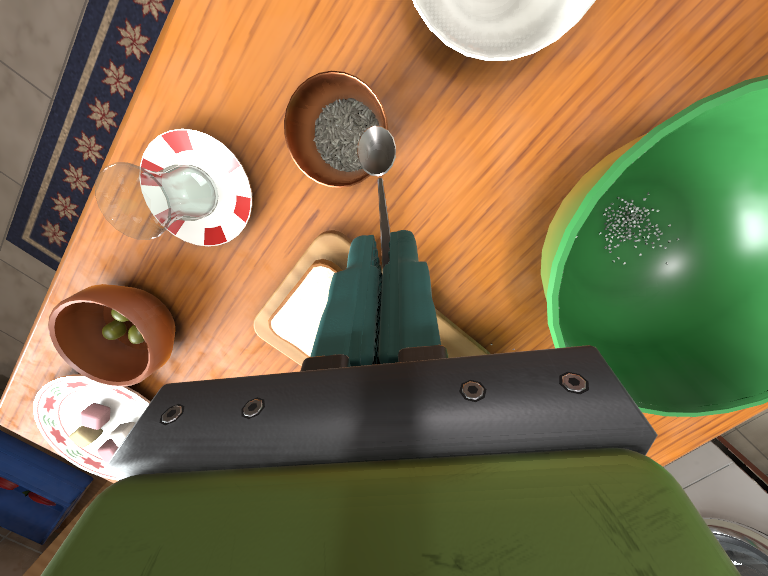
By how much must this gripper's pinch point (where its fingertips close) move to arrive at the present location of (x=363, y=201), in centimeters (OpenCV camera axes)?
(-2.1, -6.8, 15.2)

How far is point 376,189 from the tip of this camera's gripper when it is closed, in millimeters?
167

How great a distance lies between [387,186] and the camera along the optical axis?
29.9 centimetres

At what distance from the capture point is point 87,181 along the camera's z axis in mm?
1062

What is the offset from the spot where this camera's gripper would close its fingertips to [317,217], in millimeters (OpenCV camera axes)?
(-66, -55, 160)

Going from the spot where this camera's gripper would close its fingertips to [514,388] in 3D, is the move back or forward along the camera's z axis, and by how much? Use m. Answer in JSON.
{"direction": "back", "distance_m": 0.094}

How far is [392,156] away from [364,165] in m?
0.016

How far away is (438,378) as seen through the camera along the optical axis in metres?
0.063

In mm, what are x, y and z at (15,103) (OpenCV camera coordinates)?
(-1128, -565, 987)

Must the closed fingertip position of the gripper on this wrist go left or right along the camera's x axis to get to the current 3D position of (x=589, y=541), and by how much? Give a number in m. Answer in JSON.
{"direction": "right", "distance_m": 0.024}

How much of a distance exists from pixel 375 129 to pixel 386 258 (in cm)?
7.4

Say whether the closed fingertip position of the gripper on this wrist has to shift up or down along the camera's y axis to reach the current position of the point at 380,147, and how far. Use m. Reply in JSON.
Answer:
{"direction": "up", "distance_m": 0.064}

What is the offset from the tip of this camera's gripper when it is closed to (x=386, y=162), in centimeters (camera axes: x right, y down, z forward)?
(0.0, -5.4, 2.2)

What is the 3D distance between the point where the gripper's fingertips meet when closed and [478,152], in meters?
0.187

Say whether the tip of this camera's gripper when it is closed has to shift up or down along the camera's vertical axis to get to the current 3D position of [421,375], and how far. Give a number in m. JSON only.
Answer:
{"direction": "down", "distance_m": 0.031}

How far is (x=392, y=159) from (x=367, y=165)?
0.046 feet

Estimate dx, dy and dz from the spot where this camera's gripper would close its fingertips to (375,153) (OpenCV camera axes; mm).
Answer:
(-6, -61, 25)

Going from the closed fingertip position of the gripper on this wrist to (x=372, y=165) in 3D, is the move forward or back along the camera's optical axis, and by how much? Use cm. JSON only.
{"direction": "forward", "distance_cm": 2.3}

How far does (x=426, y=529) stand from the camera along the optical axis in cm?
4.3

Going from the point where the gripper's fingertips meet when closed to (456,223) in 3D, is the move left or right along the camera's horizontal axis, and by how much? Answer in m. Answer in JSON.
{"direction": "right", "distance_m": 0.068}
